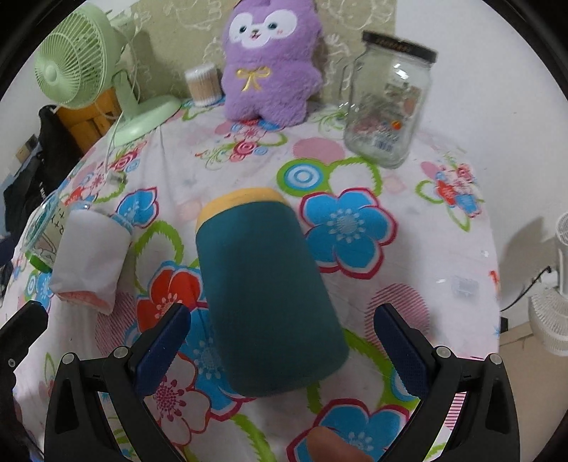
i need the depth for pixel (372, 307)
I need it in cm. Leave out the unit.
13.9
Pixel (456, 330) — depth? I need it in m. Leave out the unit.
0.122
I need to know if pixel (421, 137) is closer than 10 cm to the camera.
No.
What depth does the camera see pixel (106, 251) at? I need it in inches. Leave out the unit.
4.9
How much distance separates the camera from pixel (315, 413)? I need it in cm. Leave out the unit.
10.5
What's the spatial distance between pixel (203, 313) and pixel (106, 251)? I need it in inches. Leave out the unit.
3.5
